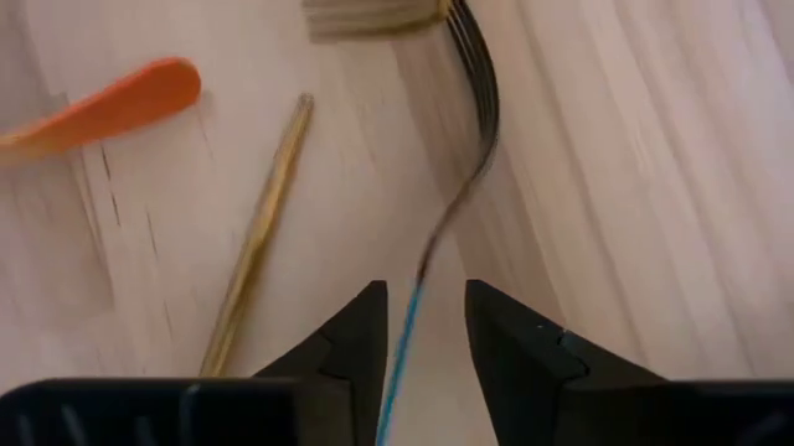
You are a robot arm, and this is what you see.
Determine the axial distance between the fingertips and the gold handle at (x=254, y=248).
around 2.2 centimeters
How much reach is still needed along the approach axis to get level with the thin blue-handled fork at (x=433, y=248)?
around 2.8 centimeters
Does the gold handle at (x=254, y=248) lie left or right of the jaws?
left
